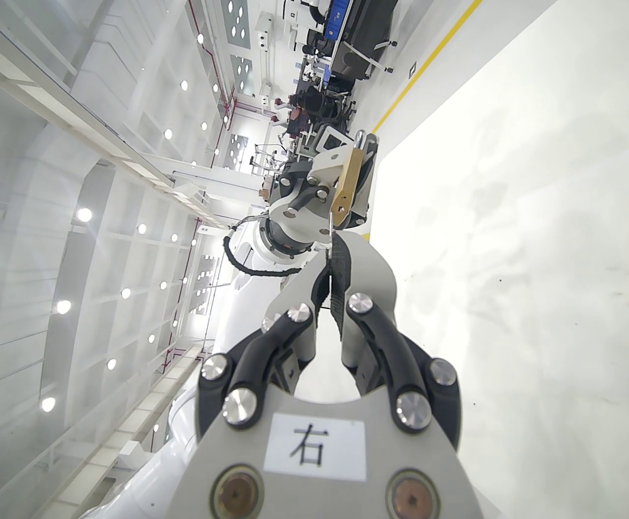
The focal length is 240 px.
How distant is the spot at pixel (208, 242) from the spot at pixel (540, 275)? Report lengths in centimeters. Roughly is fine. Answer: 642
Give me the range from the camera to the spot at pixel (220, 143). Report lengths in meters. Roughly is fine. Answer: 5.85
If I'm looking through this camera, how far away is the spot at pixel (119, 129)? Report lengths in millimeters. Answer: 2976
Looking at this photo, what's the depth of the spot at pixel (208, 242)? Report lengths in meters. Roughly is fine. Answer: 5.87
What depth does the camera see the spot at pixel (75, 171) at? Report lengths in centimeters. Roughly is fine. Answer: 245
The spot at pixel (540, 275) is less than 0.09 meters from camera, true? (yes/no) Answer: no
